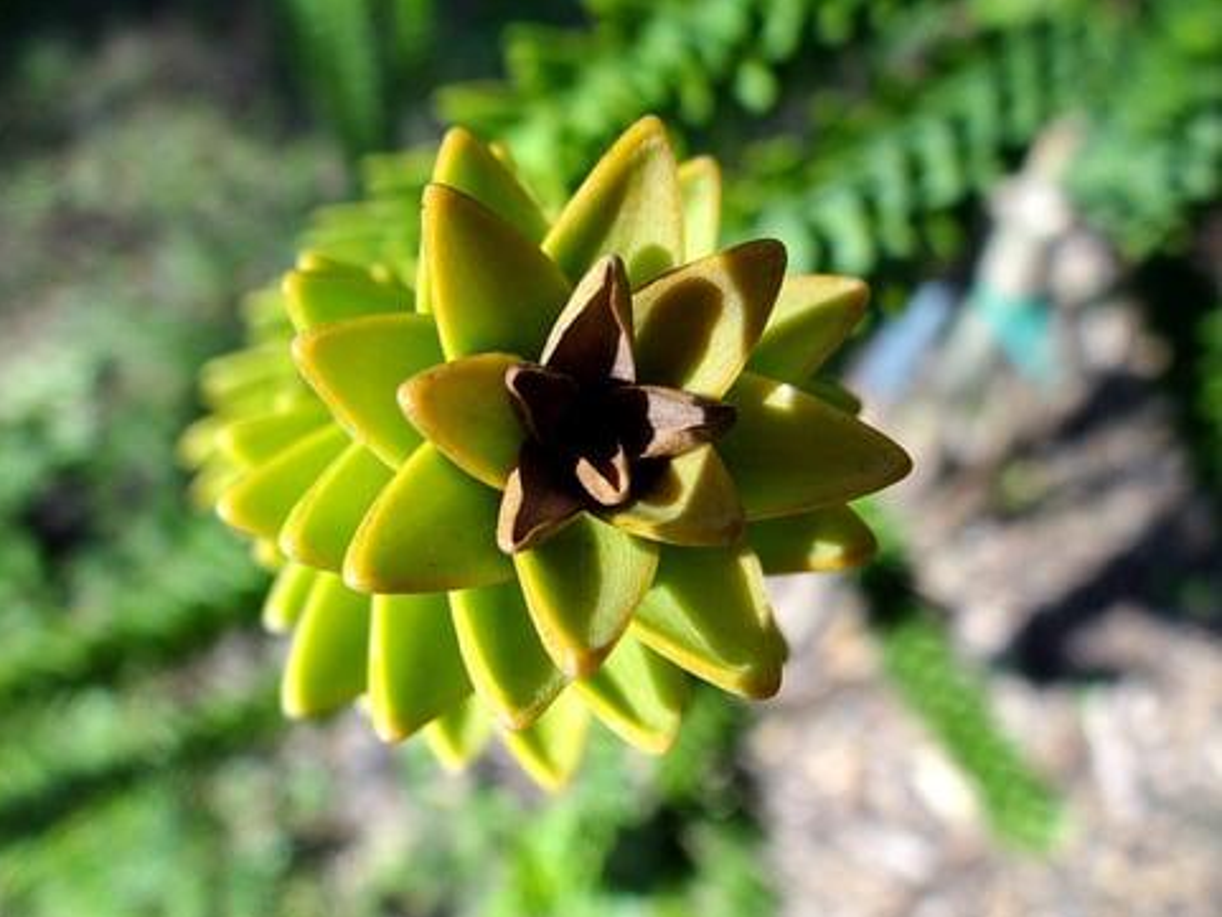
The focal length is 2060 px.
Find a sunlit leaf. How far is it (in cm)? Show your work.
Position in the image: (428, 532)
Opposite edges: (344, 565), (496, 504)
Size in pixels = sqrt((496 - 344)^2 + (565 - 504)^2) = 164 px
Actual size: about 1.9 cm
Distance from the camera = focal length * actual size / size in pixels = 2060 * 1.9 / 164 = 23.9 cm
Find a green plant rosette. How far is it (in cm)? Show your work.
Position in the image: (453, 458)
Opposite edges: (260, 560), (865, 306)
Size in pixels = sqrt((865 - 260)^2 + (560 - 306)^2) = 656 px
Actual size: about 7.7 cm
Distance from the camera = focal length * actual size / size in pixels = 2060 * 7.7 / 656 = 24.2 cm
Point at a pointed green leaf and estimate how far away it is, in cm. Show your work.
Position in the image: (801, 450)
Opposite edges: (725, 435), (905, 476)
Size in pixels = sqrt((905 - 725)^2 + (476 - 435)^2) = 185 px
Actual size: about 2.2 cm
Distance from the camera = focal length * actual size / size in pixels = 2060 * 2.2 / 185 = 24.5 cm
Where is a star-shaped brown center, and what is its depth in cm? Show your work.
Position in the image: (593, 417)
Opposite edges: (522, 549), (623, 265)
Size in pixels = sqrt((623 - 522)^2 + (549 - 265)^2) = 301 px
Actual size: about 3.6 cm
Distance from the camera = focal length * actual size / size in pixels = 2060 * 3.6 / 301 = 24.6 cm
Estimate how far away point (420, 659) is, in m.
0.247
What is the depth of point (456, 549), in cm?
23.8
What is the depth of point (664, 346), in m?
0.244
